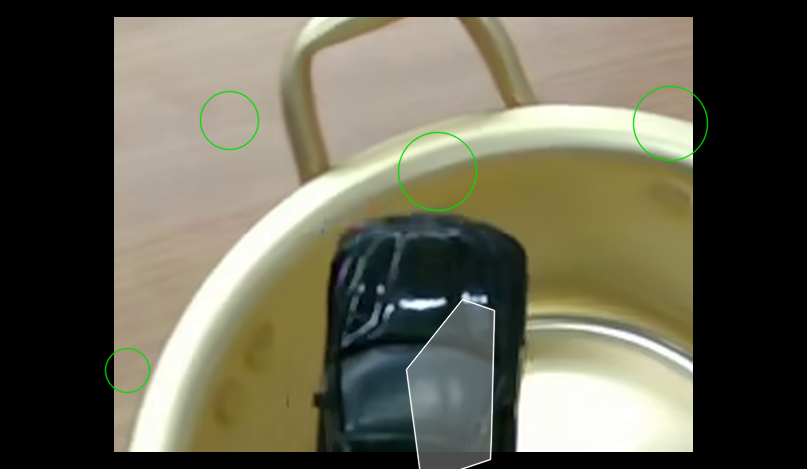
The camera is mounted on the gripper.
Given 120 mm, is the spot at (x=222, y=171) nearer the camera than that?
no
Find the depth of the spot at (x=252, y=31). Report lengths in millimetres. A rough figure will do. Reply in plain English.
317 mm or so.
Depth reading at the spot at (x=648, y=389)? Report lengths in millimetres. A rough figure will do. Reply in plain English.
The camera is 217 mm from the spot at (x=648, y=389).
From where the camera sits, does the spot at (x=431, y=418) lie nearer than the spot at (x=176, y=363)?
yes
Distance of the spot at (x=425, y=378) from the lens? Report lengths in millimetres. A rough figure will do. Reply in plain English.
About 106 mm from the camera.
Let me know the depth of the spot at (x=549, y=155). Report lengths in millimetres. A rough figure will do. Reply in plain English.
It's roughly 192 mm from the lens.
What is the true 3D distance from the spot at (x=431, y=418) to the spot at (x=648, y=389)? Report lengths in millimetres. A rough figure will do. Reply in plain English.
About 130 mm, straight-line.
